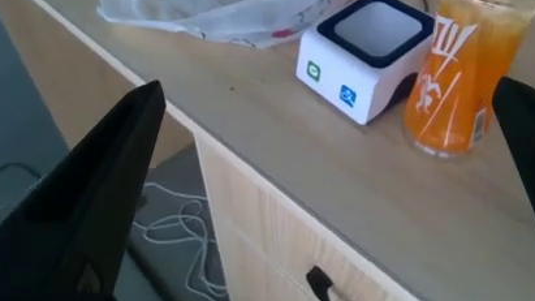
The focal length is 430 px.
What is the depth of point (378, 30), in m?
0.407
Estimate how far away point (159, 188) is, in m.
1.559
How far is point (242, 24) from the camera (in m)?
0.470
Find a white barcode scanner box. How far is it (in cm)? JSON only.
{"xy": [363, 51], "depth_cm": 38.9}
